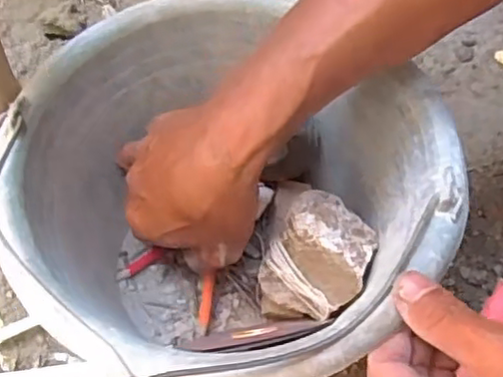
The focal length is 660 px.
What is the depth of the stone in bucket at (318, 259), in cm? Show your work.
Edges: (318, 189), (318, 320)
Real size ~ 8.4 cm
Size in pixels = 320 - 189 = 131 px
Depth = focal length * real size / size in pixels = 660 * 8.4 / 131 = 42.3 cm
